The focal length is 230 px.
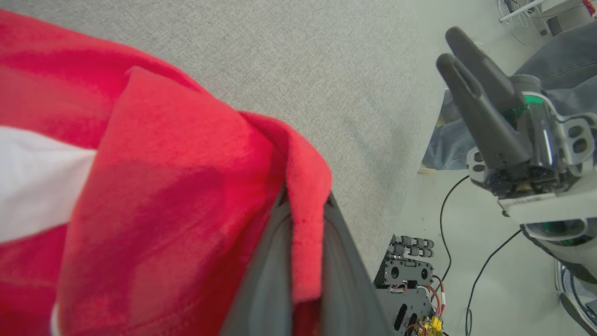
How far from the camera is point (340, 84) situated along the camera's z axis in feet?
0.737

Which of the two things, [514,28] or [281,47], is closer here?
[281,47]

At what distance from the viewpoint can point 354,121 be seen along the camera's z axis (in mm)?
227

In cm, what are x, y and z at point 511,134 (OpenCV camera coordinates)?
(12.2, -1.6, 12.6)

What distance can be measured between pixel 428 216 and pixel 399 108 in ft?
1.998

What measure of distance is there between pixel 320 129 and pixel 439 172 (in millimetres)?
784

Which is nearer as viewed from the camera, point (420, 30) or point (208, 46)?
point (208, 46)

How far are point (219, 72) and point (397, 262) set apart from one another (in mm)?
448

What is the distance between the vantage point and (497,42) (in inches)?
51.98

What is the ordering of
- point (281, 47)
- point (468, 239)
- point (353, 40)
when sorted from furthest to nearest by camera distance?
1. point (468, 239)
2. point (353, 40)
3. point (281, 47)

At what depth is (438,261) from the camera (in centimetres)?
75.8

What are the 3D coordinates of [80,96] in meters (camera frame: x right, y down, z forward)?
(-0.122, -0.036, 0.122)

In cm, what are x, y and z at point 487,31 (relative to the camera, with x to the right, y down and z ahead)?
(109.7, -75.2, 126.4)

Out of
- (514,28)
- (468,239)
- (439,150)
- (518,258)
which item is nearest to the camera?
(439,150)

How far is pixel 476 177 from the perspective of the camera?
166mm

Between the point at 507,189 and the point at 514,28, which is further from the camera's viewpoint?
the point at 514,28

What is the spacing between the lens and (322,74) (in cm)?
21.4

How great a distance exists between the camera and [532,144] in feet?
0.443

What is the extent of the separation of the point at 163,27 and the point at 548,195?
0.858ft

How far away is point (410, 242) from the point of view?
0.443 meters

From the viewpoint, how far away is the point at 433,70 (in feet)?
1.138

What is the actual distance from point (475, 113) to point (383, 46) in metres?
0.188

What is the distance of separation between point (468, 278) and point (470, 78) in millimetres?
1018
